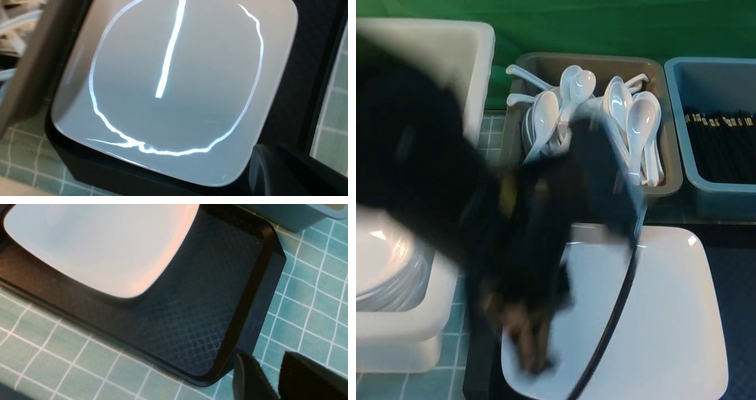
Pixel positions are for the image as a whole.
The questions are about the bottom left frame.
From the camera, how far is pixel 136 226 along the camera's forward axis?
399mm

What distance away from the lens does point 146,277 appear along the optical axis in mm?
367

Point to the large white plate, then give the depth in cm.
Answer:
(103, 242), 38.5 cm

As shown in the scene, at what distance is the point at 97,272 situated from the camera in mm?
367

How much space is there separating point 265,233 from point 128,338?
0.296m

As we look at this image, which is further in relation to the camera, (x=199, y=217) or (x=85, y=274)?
(x=199, y=217)

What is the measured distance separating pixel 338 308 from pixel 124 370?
364 mm

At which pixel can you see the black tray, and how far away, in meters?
(190,312), 0.376 meters

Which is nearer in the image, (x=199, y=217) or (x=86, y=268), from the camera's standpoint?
(x=86, y=268)

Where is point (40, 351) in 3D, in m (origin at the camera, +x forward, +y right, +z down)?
(0.332, -0.186, 0.060)

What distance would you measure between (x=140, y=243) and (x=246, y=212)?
0.198 metres

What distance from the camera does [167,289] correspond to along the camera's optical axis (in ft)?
1.253

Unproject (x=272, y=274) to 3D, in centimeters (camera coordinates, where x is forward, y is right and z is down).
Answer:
(38.2, 14.4, -4.9)

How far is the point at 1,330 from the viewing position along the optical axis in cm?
33.3

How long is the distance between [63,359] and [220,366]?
0.214m

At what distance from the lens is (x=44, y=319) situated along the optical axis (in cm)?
34.6

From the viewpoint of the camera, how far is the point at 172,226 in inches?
15.83

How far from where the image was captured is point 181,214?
0.405 metres

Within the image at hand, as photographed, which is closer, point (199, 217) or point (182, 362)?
point (182, 362)
